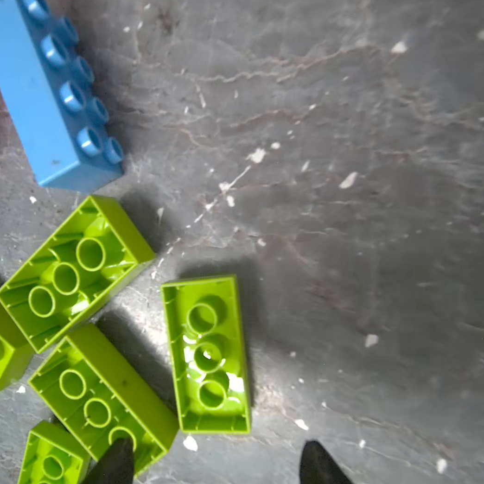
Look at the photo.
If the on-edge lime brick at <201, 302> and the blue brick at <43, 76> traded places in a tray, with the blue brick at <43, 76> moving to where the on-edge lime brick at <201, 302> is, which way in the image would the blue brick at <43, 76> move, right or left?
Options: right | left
right
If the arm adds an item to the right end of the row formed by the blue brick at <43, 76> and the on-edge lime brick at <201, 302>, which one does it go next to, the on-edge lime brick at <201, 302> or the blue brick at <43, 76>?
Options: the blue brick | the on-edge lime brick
the on-edge lime brick
